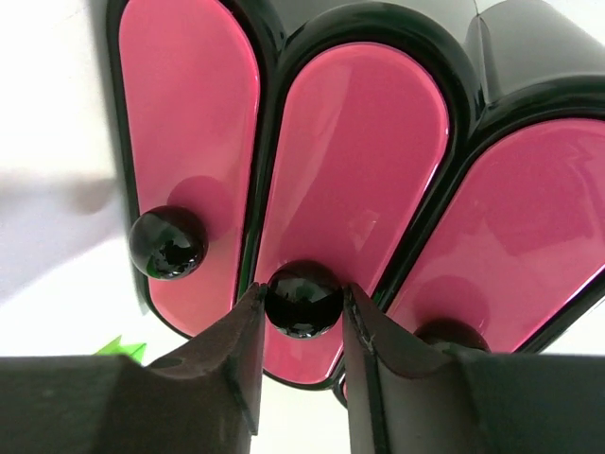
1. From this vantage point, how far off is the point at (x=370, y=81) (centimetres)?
About 9.3 centimetres
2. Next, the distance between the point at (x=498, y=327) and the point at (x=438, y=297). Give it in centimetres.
About 2.4 centimetres
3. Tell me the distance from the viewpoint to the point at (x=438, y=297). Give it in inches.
About 5.0 inches
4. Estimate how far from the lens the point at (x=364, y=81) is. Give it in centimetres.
About 9.3 centimetres
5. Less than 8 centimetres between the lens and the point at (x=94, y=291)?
No
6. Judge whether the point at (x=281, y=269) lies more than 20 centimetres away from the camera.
No
